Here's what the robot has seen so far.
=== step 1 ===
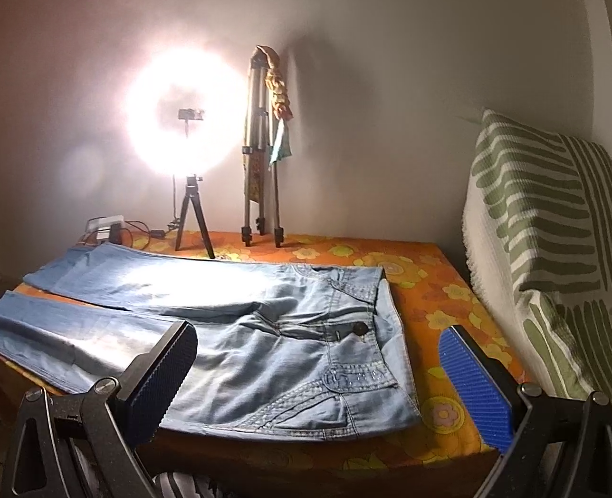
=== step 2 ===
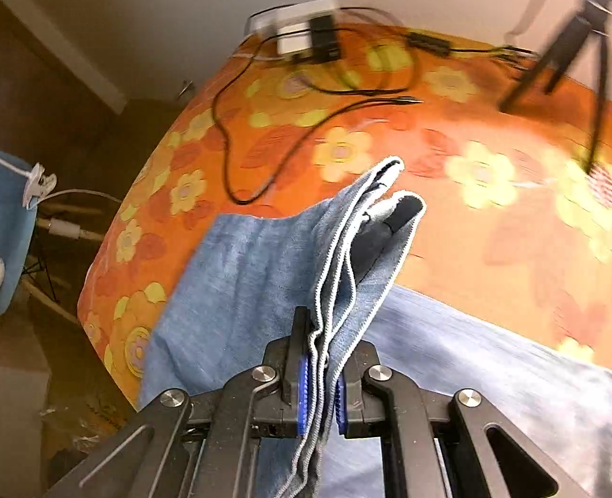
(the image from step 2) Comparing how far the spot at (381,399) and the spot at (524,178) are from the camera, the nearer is the spot at (381,399).
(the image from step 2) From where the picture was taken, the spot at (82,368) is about 31.3 inches away.
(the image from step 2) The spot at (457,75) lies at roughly 10.9 inches from the camera.
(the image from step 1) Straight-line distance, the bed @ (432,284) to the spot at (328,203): 14.3 inches.
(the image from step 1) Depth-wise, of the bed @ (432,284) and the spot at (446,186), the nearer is the bed @ (432,284).
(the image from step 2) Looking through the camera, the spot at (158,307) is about 12.2 inches away.
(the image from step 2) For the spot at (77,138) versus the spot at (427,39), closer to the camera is the spot at (427,39).
